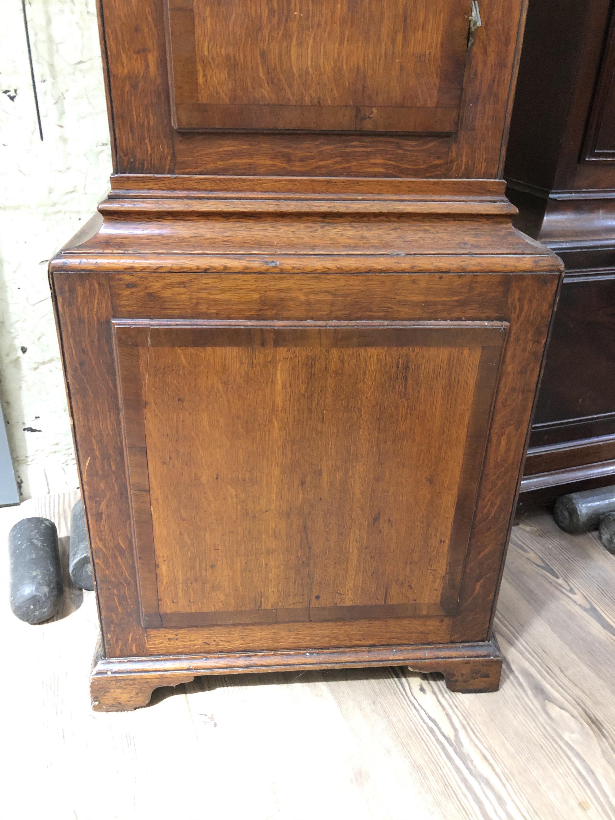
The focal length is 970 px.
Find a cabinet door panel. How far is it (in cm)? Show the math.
Location: (302, 465)
Edges: (132, 491), (486, 439)
Span in pixels = √((486 - 132)² + (491 - 439)²) = 358 px
Actual span ≈ 41.6 cm
Distance from the camera = focal length × actual span / span in pixels = 970 × 41.6 / 358 = 112.7 cm
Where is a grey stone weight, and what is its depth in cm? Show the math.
Location: (34, 570)
Edges: (33, 518), (36, 622)
Span in pixels = √((36 - 33)² + (622 - 518)²) = 104 px
Actual span ≈ 14.8 cm
Distance from the camera = focal length × actual span / span in pixels = 970 × 14.8 / 104 = 138.0 cm
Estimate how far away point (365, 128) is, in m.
1.038
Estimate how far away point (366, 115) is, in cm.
103.3
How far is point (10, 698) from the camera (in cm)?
125.4
